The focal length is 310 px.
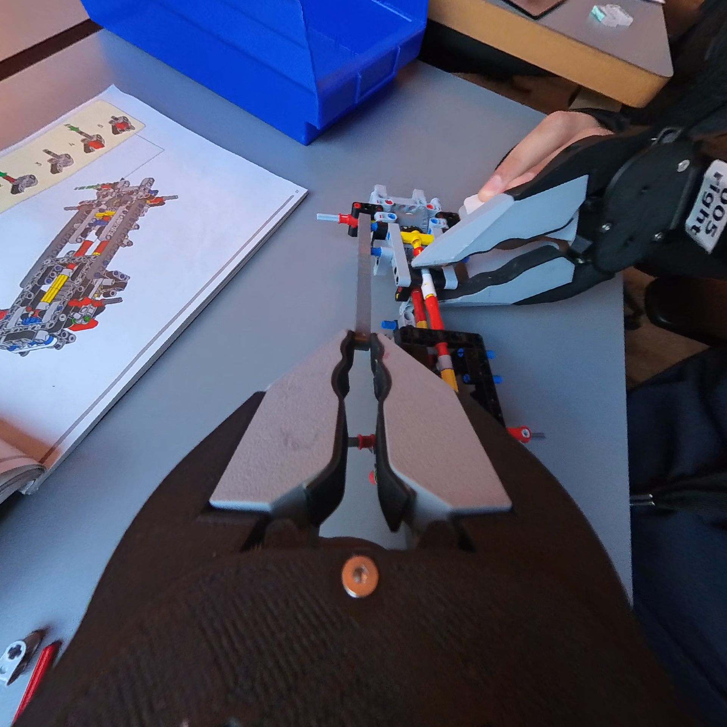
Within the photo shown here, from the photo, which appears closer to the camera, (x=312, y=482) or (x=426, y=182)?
(x=312, y=482)

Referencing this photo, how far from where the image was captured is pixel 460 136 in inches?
13.62

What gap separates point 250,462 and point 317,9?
527 millimetres

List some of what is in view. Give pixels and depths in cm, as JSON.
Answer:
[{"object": "blue bin", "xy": [275, 59], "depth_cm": 23.8}, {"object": "grey table", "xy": [256, 315], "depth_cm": 21.5}, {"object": "long dark grey beam", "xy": [363, 275], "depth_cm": 17.2}, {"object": "brick-built chassis", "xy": [409, 235], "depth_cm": 20.5}, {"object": "open instruction booklet", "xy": [118, 256], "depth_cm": 20.9}]

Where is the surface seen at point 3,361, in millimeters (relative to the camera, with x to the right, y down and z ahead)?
(-203, -1, 172)

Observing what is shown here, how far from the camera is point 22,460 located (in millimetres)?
145

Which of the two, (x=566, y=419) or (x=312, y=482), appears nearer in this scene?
(x=312, y=482)

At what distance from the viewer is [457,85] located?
1.280 ft

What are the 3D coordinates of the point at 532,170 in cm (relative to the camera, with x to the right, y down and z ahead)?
(10.7, -12.2, 19.2)

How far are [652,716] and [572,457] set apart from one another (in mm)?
210

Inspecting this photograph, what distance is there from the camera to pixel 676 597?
19.2cm

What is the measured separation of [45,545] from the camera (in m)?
0.15

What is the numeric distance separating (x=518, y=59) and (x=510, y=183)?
13.18 inches

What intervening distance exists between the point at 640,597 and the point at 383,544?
0.616ft

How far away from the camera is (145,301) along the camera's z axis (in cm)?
20.0

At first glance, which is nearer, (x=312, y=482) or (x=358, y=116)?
(x=312, y=482)

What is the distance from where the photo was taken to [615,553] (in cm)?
19.4

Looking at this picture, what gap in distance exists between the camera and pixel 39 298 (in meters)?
0.19
